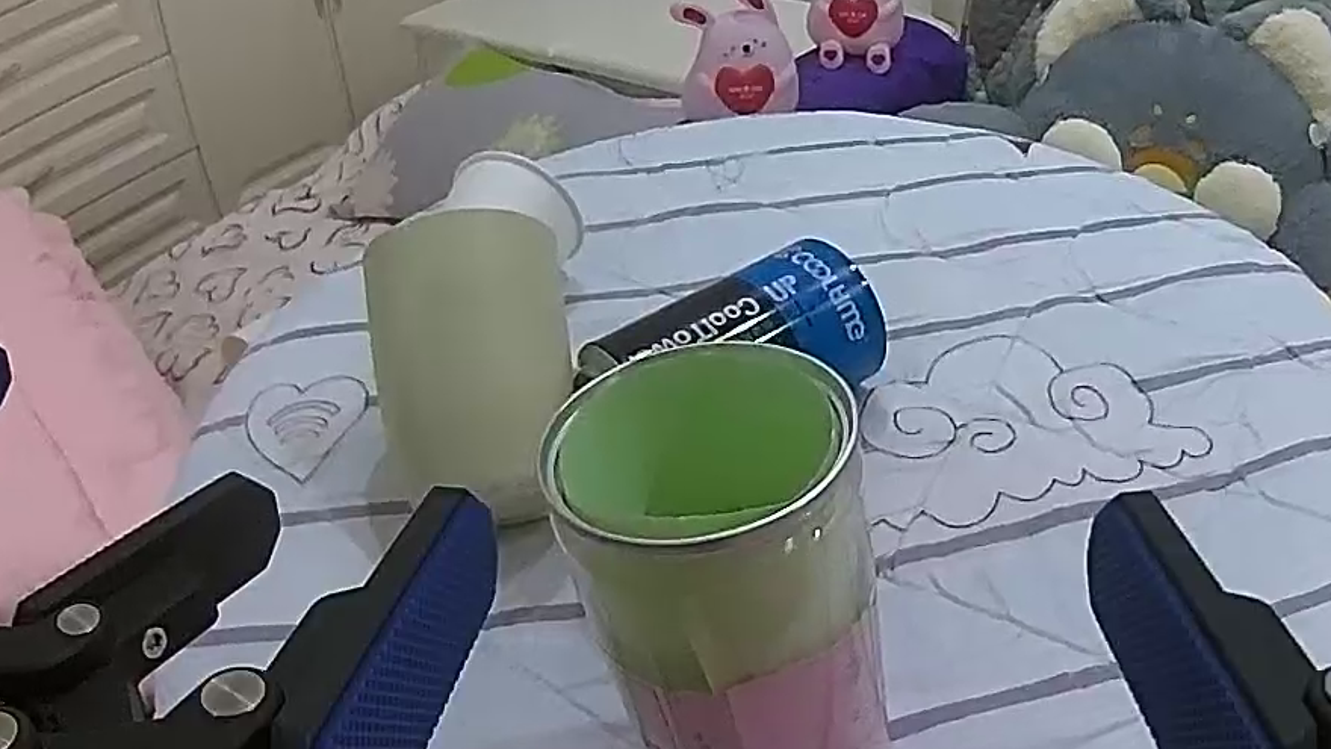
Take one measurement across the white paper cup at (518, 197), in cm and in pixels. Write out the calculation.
Actual size ≈ 6.6 cm
Endpoints: (457, 169), (582, 227)
Apparent size = √((582 - 457)² + (227 - 169)²) = 138 px
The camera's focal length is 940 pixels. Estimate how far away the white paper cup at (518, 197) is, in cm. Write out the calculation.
Depth = focal length × actual size / apparent size = 940 × 6.6 / 138 = 45.0 cm
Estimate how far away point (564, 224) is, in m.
0.433
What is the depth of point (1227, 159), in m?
0.867
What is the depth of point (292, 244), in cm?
131.1
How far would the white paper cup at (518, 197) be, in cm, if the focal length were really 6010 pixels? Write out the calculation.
Depth = focal length × actual size / apparent size = 6010 × 6.6 / 138 = 287.4 cm
